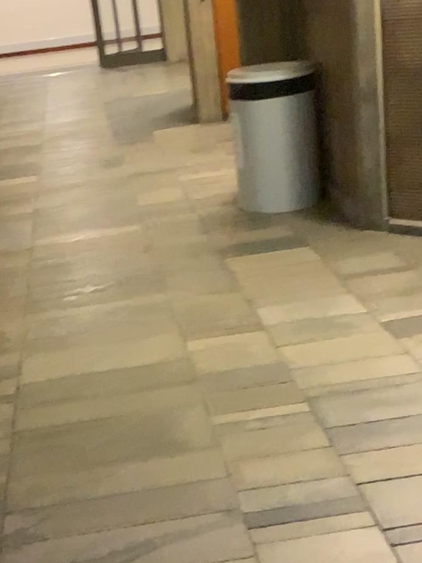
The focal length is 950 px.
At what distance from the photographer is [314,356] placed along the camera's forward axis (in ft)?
10.5

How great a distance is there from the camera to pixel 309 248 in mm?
4283

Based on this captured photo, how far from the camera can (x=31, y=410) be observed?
302 centimetres

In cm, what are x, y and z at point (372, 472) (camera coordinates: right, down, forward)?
(42, 49, 249)

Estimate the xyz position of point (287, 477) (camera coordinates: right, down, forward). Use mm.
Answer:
(200, 513, 2515)

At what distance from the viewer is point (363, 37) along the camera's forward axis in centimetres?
418

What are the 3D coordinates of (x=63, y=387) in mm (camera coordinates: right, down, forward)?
(-492, 354, 3159)

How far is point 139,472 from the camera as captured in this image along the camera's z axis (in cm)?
261

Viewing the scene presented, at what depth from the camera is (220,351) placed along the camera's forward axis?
3310 mm

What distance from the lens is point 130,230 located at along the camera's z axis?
481cm

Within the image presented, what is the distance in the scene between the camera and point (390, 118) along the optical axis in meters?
4.24

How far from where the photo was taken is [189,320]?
11.8 feet
